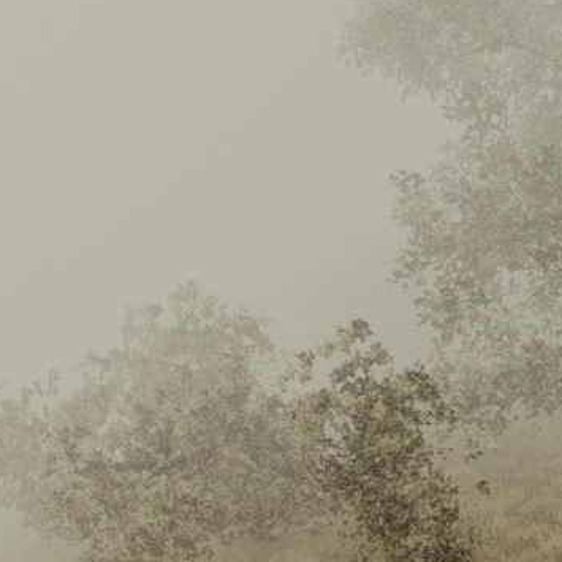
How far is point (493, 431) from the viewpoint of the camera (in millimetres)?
13676

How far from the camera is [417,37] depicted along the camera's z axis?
14.5 meters

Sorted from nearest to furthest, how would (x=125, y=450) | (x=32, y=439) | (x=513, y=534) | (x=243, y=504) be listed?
(x=513, y=534)
(x=125, y=450)
(x=243, y=504)
(x=32, y=439)

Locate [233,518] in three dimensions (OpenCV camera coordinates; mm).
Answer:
(-1158, 5742, 11464)

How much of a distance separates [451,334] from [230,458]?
20.8ft

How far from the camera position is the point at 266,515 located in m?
11.0

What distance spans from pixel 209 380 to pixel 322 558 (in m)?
6.25

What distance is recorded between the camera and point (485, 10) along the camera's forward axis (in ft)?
42.5

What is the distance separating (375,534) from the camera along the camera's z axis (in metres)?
7.85

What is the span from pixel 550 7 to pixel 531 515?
41.4 ft

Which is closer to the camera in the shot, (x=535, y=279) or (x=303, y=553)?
(x=303, y=553)

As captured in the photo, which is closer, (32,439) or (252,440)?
(252,440)

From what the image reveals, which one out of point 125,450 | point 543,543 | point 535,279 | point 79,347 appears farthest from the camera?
point 79,347

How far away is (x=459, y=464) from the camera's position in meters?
14.1

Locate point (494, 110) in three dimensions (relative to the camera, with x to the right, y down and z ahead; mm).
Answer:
(4865, -3840, 13251)

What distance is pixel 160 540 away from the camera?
8.56 meters

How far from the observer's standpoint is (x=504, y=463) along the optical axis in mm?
13849

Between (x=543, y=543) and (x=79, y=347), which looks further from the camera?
(x=79, y=347)
